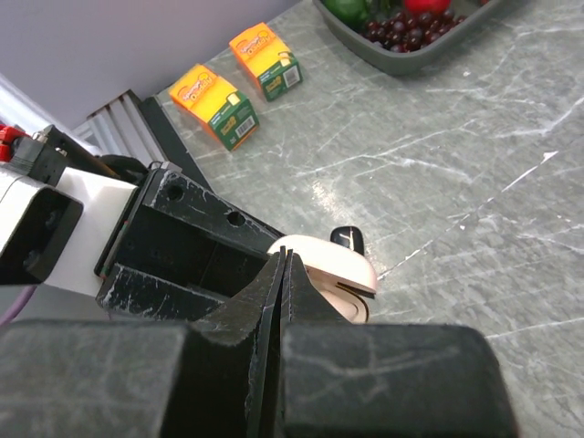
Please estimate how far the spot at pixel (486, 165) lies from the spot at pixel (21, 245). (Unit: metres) Around 0.529 m, point to point.
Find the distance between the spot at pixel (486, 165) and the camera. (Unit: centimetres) Somewhere near 50.3 cm.
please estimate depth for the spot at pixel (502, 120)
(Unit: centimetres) That's 52.3 cm.
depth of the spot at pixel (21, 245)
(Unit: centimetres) 13.7 cm from the camera.
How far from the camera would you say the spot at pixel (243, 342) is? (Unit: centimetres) Around 4.9 cm.
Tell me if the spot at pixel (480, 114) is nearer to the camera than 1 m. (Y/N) Y
